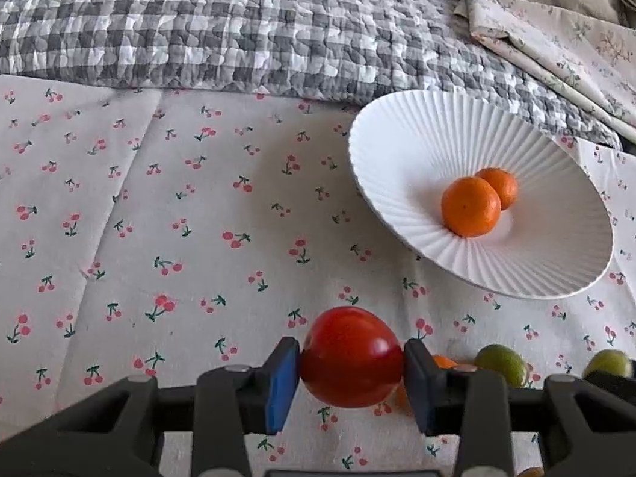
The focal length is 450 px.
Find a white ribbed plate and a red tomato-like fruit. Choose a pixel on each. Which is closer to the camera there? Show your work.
White ribbed plate: at (413, 141), depth ~ 34.4 cm
Red tomato-like fruit: at (352, 361), depth ~ 13.5 cm
Compare the depths: 13.5 < 34.4
Closer to the camera: red tomato-like fruit
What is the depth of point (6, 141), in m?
0.28
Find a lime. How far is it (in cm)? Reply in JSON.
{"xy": [500, 358], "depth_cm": 23.5}
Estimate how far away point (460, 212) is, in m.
0.29
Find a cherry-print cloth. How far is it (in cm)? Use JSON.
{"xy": [88, 238], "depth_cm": 24.7}
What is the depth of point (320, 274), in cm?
26.9
